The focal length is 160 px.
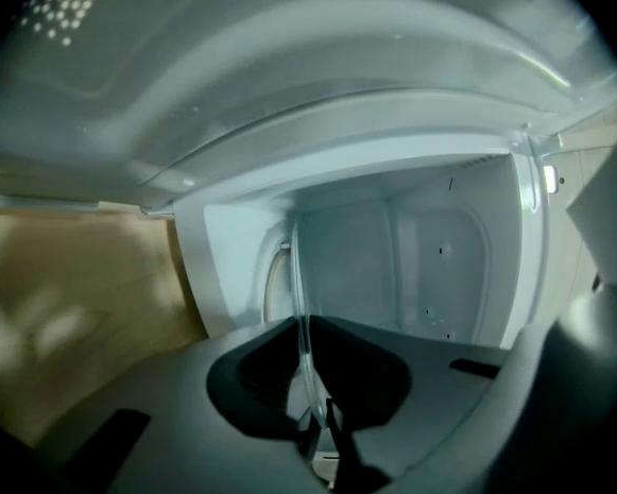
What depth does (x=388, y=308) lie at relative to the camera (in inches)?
11.41

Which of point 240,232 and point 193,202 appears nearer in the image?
point 193,202

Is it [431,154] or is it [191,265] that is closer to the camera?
[431,154]

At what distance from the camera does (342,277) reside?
299mm

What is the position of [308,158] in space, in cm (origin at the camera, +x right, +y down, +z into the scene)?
(0.0, -3.7, 6.1)

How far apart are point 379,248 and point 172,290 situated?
0.297m

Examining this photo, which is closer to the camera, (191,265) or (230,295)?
(191,265)

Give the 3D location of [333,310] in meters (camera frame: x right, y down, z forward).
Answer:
(0.051, 0.127, 0.306)

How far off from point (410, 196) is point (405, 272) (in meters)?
0.137

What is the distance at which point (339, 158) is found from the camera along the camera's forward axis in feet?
0.195

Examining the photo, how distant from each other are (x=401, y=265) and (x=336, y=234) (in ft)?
0.437

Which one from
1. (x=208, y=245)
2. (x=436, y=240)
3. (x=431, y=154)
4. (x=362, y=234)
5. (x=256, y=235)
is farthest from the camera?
(x=362, y=234)

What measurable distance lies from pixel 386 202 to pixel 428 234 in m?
0.106

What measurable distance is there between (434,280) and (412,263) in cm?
6.1

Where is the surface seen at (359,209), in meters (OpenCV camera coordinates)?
(0.093, -0.067, 0.279)

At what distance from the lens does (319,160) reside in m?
0.061

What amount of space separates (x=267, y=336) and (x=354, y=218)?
249 mm

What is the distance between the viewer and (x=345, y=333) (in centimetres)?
7.9

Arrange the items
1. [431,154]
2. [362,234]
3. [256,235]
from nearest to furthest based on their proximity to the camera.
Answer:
[431,154]
[256,235]
[362,234]

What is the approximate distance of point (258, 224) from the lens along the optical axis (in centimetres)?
13.5

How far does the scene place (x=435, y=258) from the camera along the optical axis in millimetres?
177

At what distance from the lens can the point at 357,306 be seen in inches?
11.81

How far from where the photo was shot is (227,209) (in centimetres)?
9.2
